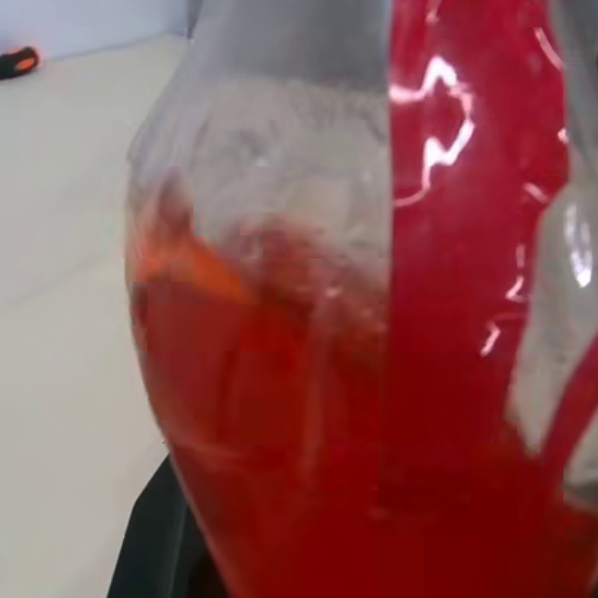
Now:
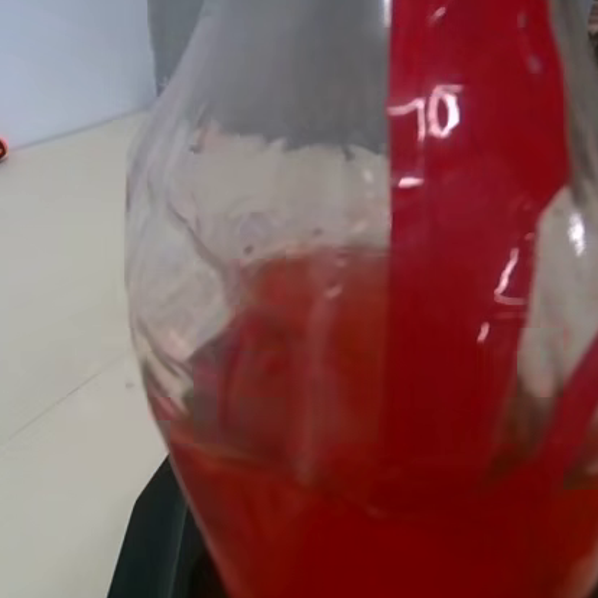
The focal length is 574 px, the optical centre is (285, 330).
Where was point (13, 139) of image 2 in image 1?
[46, 50]
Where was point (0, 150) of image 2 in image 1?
[33, 60]
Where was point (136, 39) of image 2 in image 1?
out of view
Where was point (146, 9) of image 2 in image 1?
out of view
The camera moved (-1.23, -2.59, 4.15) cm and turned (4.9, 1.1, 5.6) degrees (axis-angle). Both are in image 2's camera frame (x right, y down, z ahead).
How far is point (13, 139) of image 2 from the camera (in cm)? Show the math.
In image 1: (46, 50)
Lens distortion: small
With the camera's turn undone = (46, 50) rotated by (-4.9, -1.1, -5.6) degrees = (18, 130)
Parallax in y = 130 - 139 = -9 px, too small to triangulate
Estimated depth: about 69.1 cm
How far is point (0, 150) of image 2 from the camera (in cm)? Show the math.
In image 1: (33, 60)
Lens distortion: small
With the camera's turn undone = (33, 60) rotated by (-4.9, -1.1, -5.6) degrees = (6, 141)
Parallax in y = 141 - 150 = -9 px, too small to triangulate
Estimated depth: about 64.5 cm
